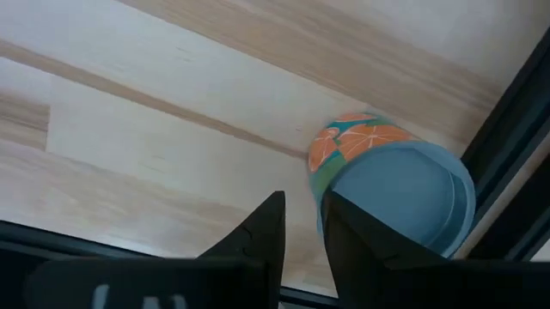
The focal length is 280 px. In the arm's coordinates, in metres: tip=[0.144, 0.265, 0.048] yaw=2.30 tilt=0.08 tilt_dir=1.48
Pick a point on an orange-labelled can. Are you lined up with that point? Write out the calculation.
Orange-labelled can: pixel (391, 184)
Spot straight below the gripper: (290, 143)
Offset right in the picture ≈ 0.037 m
Offset up in the picture ≈ 0.003 m
Picture right, in the arm's axes = (cos(yaw), sin(yaw)) = (cos(2.30), sin(2.30)) = (-0.666, 0.746)
Picture up, in the arm's axes = (-sin(yaw), cos(yaw)) = (-0.746, -0.666)
Move = offset right × picture right + offset up × picture up = 0.037 × (-0.666, 0.746) + 0.003 × (-0.746, -0.666) = (-0.027, 0.026) m
Target = tip + move = (0.144, 0.265) + (-0.027, 0.026) = (0.117, 0.291) m
Distance to move = √((-0.027)² + 0.026²) = 0.037 m
Lined up (within 0.02 m)? 0.037 ≥ 0.02, so no
